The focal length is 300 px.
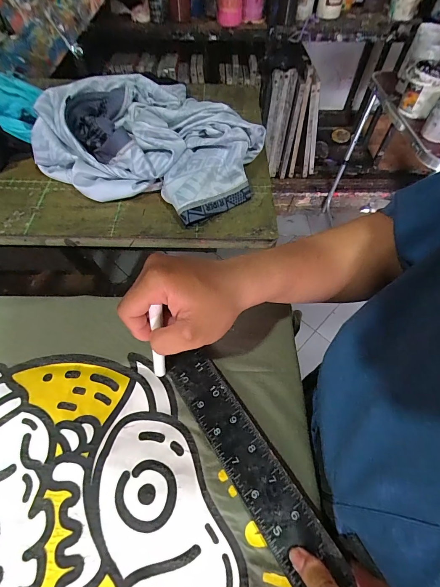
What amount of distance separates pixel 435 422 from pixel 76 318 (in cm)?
29.2

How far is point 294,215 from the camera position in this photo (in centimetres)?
181.0

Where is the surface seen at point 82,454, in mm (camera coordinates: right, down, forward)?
(-107, 125, 236)

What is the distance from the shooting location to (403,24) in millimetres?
1495

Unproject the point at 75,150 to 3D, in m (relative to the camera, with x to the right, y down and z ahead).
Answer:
(-0.186, -0.184, 0.390)

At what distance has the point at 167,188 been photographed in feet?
1.217

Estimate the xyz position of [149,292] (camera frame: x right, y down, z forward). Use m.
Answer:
(-0.049, -0.001, 0.212)

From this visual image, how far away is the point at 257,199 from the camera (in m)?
0.402

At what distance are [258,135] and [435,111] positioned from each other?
2.962ft

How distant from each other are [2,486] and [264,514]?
0.193 m

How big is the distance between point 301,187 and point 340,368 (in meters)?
1.703

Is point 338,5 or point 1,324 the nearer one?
point 1,324

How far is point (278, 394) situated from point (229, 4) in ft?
5.537

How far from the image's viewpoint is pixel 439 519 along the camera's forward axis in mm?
140

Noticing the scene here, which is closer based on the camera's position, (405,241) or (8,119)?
(405,241)

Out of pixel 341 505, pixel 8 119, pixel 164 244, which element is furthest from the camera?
pixel 8 119

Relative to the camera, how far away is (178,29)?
132.1cm

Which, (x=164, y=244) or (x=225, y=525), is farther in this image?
(x=164, y=244)

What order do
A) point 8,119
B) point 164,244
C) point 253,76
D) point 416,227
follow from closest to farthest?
point 416,227 → point 164,244 → point 8,119 → point 253,76

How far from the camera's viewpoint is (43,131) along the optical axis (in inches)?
15.81

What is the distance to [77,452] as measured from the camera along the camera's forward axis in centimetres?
23.7

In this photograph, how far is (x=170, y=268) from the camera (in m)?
0.215

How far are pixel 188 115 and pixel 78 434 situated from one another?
1.299 ft
